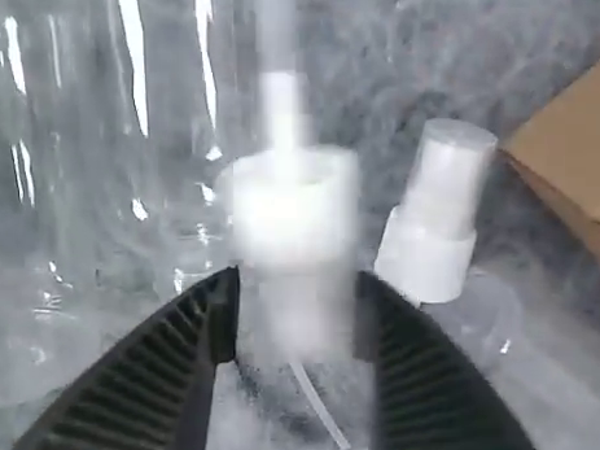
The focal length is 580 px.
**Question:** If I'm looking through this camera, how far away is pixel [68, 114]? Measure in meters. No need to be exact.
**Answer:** 0.15 m

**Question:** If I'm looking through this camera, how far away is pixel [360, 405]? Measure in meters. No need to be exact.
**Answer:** 0.18 m

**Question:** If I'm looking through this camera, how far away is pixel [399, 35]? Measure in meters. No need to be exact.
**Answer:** 0.15 m

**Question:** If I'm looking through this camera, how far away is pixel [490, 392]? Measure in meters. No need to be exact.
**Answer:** 0.09 m

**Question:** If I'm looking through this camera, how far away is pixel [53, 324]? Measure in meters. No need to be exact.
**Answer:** 0.17 m

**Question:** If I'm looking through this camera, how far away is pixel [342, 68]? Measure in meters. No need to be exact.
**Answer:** 0.15 m

